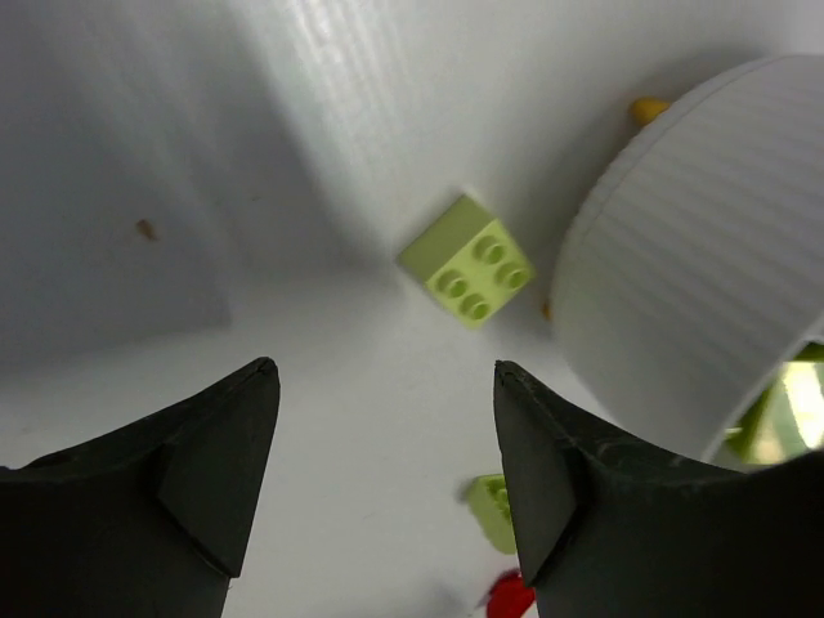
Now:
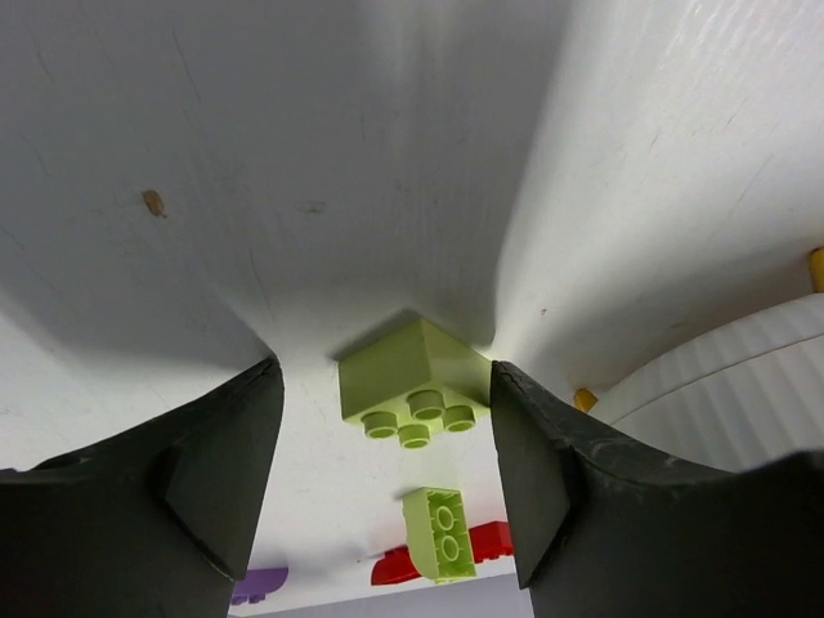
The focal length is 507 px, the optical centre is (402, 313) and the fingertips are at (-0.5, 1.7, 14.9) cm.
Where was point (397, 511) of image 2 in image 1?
[467, 516]
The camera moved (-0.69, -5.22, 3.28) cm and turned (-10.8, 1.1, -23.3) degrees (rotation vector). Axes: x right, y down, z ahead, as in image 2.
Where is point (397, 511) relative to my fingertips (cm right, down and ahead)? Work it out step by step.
Match in image 1: (467, 516)
Lens distortion: small
Corrected for the turn = (467, 516) rotated by (10.8, -1.1, 23.3) degrees = (392, 420)
Disparity in y = 420 − 511 = -91 px
Pixels from centre = 420 − 313 = 107 px
Depth = (focal length × move down − pixels from centre × move ahead) ÷ disparity = (507 × (-5.22) − 107 × 3.28) ÷ (-91) = (-2646.54 − 350.96) ÷ (-91) = -2997.5 ÷ (-91) = 32.9 cm
Right of the camera = (x − centre x) × depth ÷ focal length = (397 − 402) × 32.9 ÷ 507 = -0.3 cm
Down from the camera = (y − centre y) × depth ÷ focal length = (511 − 313) × 32.9 ÷ 507 = 12.8 cm
Offset = (right, down, depth) − fingertips = (-0.3, 12.8, 32.9) − (-0.5, 1.7, 14.9) = (0.2, 11.1, 18.0) cm
Between the fingers? no
